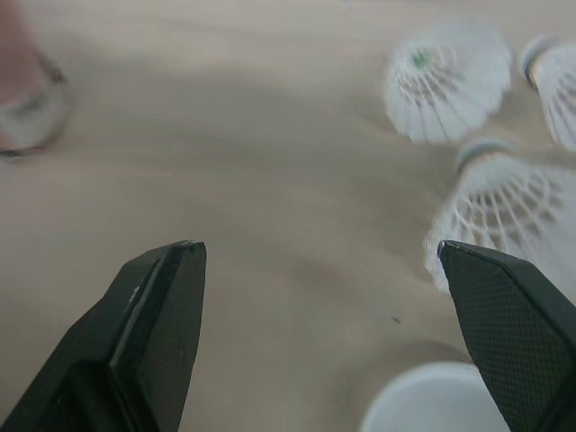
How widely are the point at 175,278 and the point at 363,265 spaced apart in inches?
4.20

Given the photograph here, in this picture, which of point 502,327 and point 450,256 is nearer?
point 502,327

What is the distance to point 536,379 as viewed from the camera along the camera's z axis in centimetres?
6.3

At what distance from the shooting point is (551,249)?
6.52 inches

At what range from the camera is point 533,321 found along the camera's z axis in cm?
6.4

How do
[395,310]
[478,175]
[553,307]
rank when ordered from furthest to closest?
[478,175] → [395,310] → [553,307]

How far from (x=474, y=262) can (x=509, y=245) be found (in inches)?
4.23

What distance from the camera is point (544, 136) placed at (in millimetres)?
211

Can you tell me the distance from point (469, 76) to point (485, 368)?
0.594 ft

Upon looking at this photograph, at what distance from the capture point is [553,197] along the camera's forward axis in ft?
0.575

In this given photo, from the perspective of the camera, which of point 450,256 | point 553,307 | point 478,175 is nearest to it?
point 553,307

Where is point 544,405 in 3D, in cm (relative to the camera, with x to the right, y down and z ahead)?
(4.5, 3.3, 6.2)

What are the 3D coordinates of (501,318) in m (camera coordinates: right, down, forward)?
(0.044, 0.021, 0.073)

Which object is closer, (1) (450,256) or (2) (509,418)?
(2) (509,418)

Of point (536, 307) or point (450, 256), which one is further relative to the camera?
point (450, 256)

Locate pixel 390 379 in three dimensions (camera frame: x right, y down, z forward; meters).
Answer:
(0.037, 0.060, 0.130)

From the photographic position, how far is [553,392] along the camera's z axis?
0.196 feet

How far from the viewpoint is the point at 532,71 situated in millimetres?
221

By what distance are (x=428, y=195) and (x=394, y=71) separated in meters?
0.088

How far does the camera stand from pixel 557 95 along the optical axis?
0.692ft

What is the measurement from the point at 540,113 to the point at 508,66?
4.1 centimetres

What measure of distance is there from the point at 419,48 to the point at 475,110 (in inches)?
2.30

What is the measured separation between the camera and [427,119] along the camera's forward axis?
209 mm
